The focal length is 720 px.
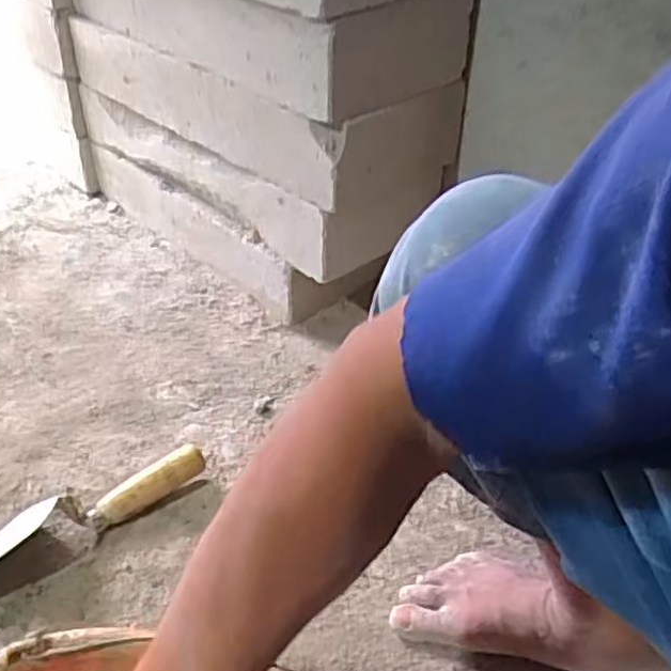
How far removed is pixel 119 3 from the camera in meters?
0.975

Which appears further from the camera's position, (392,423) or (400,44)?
(400,44)

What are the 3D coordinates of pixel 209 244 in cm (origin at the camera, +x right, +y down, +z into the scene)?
(-18.3, -13.1, 103.8)

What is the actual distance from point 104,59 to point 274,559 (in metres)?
0.942

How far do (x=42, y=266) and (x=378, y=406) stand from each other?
0.906 metres

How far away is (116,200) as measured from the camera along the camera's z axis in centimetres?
121.7

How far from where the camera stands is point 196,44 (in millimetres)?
871

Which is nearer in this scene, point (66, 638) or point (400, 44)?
point (66, 638)

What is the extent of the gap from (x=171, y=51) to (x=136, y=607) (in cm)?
67.4

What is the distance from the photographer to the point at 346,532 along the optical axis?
33.5cm

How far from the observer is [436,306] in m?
0.312

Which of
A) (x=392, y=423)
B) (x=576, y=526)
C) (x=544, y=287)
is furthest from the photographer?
(x=576, y=526)

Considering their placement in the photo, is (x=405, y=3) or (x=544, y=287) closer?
(x=544, y=287)

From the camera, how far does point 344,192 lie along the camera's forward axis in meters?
0.803

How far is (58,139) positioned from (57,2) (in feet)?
0.747

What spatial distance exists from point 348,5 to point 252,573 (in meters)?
0.551

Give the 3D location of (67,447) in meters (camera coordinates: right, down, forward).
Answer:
(-0.306, 0.127, 0.787)

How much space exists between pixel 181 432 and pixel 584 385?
1.998 feet

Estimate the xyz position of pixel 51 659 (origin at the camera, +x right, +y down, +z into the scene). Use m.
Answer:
(-0.168, 0.192, 0.398)

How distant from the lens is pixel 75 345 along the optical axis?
93.3 cm

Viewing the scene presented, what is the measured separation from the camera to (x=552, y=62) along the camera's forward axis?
2.549 feet

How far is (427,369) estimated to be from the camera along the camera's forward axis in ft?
1.010

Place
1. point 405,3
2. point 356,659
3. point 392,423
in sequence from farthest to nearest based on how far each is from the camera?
point 405,3 > point 356,659 > point 392,423
